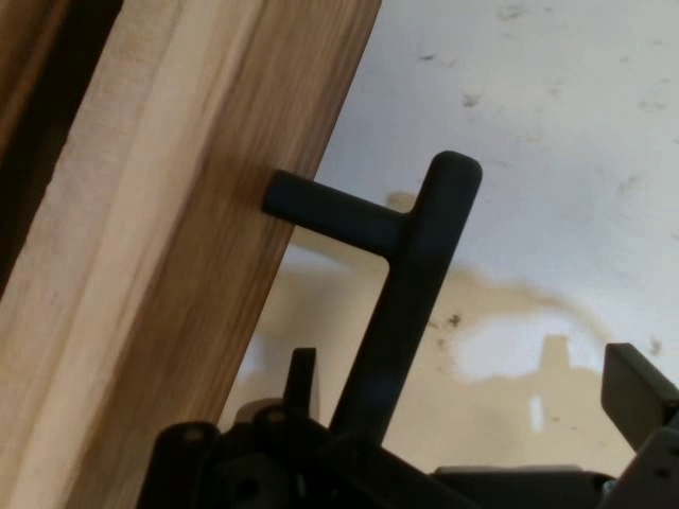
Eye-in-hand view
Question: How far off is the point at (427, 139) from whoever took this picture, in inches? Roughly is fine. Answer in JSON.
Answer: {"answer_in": 10}

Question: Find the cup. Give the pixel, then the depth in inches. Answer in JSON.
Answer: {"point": null, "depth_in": null}

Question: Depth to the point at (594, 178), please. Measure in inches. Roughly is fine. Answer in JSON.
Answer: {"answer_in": 9}

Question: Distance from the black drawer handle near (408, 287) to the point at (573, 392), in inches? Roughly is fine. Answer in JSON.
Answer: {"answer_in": 4}

